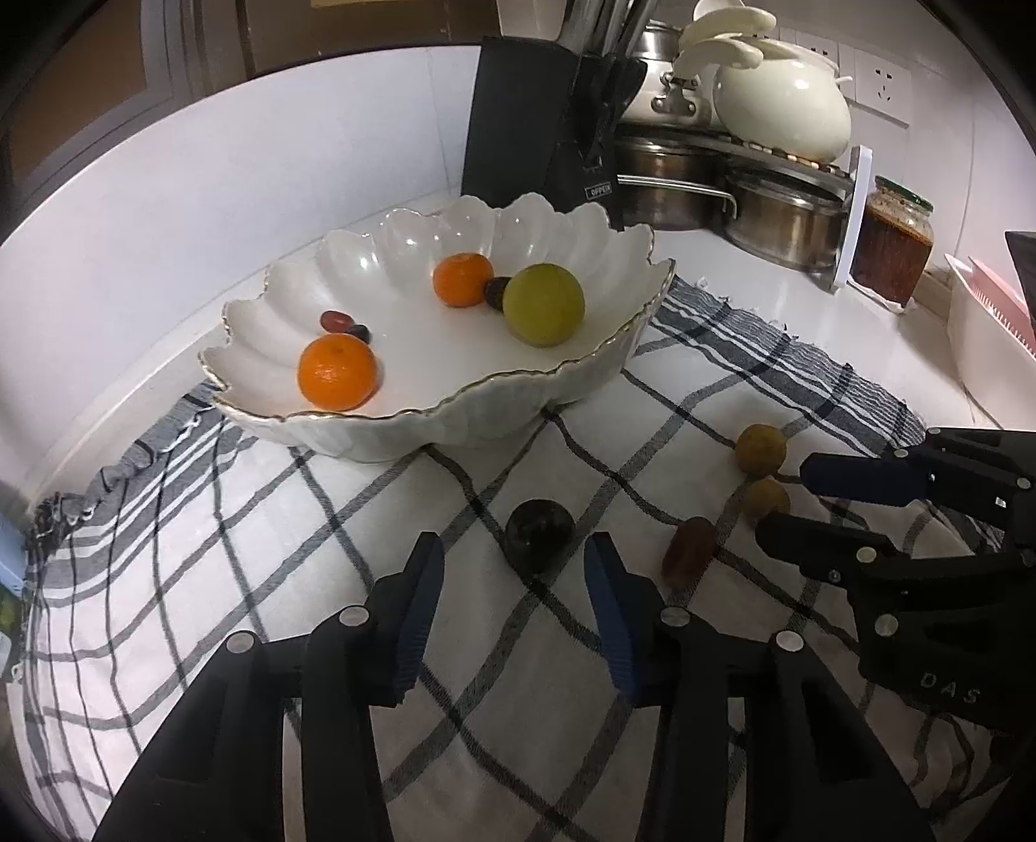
Input: Do you know how wide the dark plum @ [539, 535] is? Reply in plain English.
Output: I'd estimate 2.4 cm.
Input: From this vantage point, how far off is the dark plum @ [539, 535]? Reply in plain English.
Output: Its depth is about 14.2 cm.
Input: Tell me the distance between the camera and the red-brown date @ [690, 551]. Reply in plain English.
Output: That's 13.6 cm.
Input: Which of the small yellow fruit @ [768, 497] and the black knife block @ [551, 130] is at the greater distance from the camera? Reply in plain English.
Output: The black knife block is the farther one.
